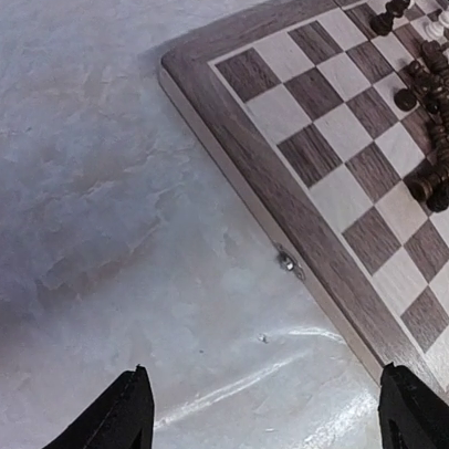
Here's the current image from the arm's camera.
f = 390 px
Q: side-to-side offset of the small metal latch from fingertips
In cm, please.
A: 1.5 cm right
Q: Is the small dark pawn at (383, 23) located at the right of the gripper, in this picture? (yes/no)
A: yes
Q: the board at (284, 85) less than 10 cm from the end effector fingertips
(yes/no)
A: no
Q: Would the gripper still be short of the small metal latch after advancing 20 cm in the direction it points? (yes/no)
A: no
Q: How much farther forward along the gripper's axis is the small dark pawn at (383, 23) than the fingertips (cm)?
A: 24.2 cm
Q: From the camera's perspective on the wrist, up or down to point at the small dark pawn at (383, 23)?
A: up
